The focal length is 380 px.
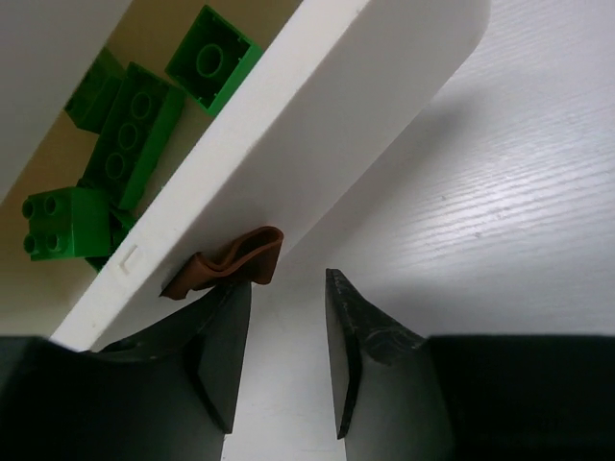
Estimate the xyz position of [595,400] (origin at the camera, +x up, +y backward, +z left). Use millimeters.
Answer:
(-13, -30, -24)

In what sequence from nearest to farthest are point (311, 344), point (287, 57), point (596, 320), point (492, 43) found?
point (287, 57) → point (596, 320) → point (492, 43) → point (311, 344)

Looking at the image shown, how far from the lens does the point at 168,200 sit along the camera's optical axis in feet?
0.339

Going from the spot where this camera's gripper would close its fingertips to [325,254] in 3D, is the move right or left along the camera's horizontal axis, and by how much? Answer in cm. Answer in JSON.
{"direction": "right", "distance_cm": 2.1}

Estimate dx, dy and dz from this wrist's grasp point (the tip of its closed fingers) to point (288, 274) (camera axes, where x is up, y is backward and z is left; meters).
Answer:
(-0.010, -0.103, 0.002)

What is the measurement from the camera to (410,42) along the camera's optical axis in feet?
0.343

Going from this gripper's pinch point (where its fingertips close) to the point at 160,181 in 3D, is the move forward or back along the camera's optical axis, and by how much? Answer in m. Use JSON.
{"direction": "forward", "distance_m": 0.045}

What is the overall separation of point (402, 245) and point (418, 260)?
13 mm

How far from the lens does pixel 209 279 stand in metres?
0.117

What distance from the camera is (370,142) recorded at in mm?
136

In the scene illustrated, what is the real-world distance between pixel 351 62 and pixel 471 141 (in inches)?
5.45

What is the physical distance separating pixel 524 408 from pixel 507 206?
19.3 centimetres

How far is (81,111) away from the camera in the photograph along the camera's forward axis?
0.191 m

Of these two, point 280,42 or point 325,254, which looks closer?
point 280,42

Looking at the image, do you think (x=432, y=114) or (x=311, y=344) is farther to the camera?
(x=311, y=344)

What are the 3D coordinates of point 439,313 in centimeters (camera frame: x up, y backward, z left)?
(-4.4, -21.1, -7.8)

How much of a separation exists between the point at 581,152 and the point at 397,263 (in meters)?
0.107

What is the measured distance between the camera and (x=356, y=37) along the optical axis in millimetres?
88

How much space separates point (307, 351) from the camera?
0.805 ft

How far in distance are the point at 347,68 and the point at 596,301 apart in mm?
173

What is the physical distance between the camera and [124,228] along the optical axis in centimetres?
18.9

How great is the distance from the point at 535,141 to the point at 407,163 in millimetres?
65

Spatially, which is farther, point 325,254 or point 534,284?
point 325,254

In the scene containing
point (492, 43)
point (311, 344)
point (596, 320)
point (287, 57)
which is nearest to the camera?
point (287, 57)

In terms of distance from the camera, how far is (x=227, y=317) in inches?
4.16

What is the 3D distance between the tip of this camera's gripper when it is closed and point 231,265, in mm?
33

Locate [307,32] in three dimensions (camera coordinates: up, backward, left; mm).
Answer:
(47, -87, -2)
